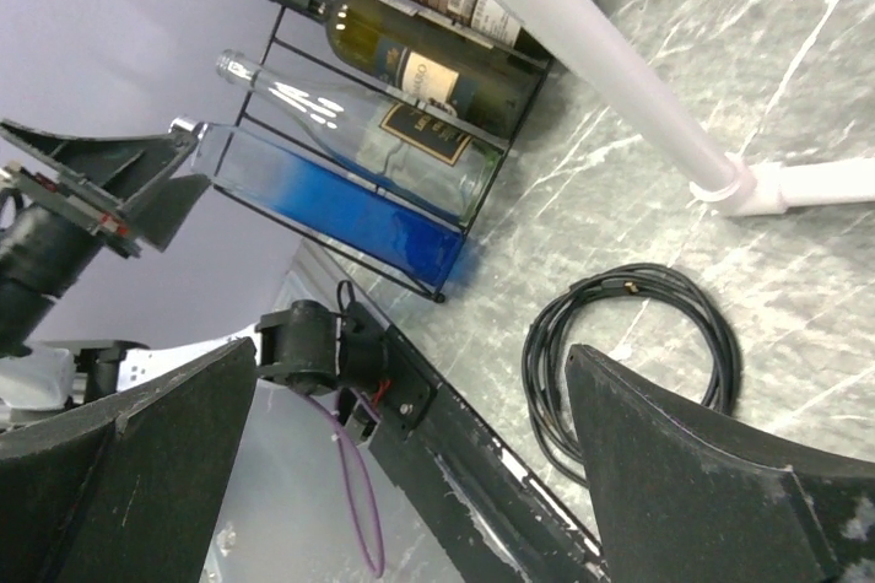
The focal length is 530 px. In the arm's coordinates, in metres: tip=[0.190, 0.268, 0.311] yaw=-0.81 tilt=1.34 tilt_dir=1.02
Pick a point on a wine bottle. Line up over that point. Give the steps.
Wine bottle: pixel (385, 140)
Where the gripper would land: (762, 426)
Gap right in the image ~ -0.235 m
Gap up in the image ~ 0.276 m
Image right, in the arm's axes = (cos(yaw), sin(yaw)) = (cos(-0.81), sin(-0.81)) = (0.689, -0.724)
Image up, in the arm's axes = (-sin(yaw), cos(yaw)) = (0.724, 0.689)
Move = gap right * image right + gap up * image up = -0.235 * (0.689, -0.724) + 0.276 * (0.724, 0.689) = (0.038, 0.360) m
Goal = tip + move = (0.190, 0.268) + (0.038, 0.360) = (0.228, 0.628) m
Length of the move = sqrt(0.038**2 + 0.360**2) = 0.362 m
Lined up before moving (within 0.02 m)? 0.362 >= 0.02, so no
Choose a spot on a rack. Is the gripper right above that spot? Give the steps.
Rack: pixel (428, 291)
Where the gripper would land: (762, 426)
Gap right in the image ~ -0.290 m
Gap up in the image ~ 0.163 m
Image right, in the arm's axes = (cos(yaw), sin(yaw)) = (cos(-0.81), sin(-0.81)) = (0.689, -0.724)
Image up, in the arm's axes = (-sin(yaw), cos(yaw)) = (0.724, 0.689)
Move = gap right * image right + gap up * image up = -0.290 * (0.689, -0.724) + 0.163 * (0.724, 0.689) = (-0.082, 0.322) m
Goal = tip + move = (0.190, 0.268) + (-0.082, 0.322) = (0.108, 0.590) m
Length of the move = sqrt((-0.082)**2 + 0.322**2) = 0.332 m
Lined up (within 0.02 m)? 0.332 >= 0.02, so no
